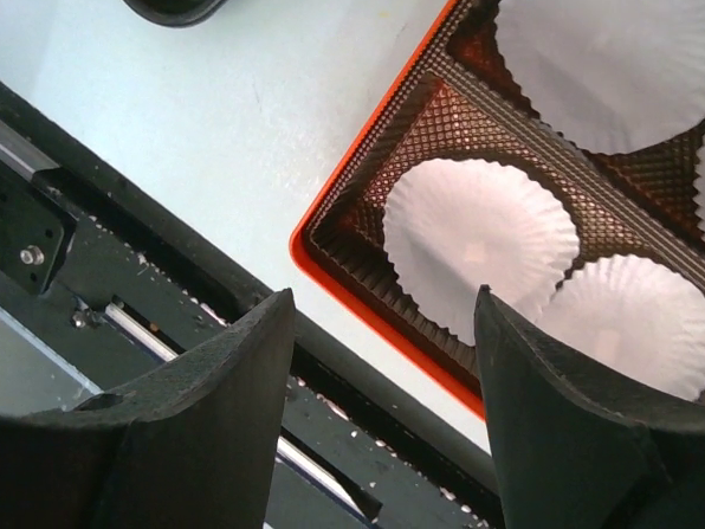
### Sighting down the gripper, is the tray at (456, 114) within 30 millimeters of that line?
No.

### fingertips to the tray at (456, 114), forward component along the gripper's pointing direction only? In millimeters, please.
Around 120 millimeters.

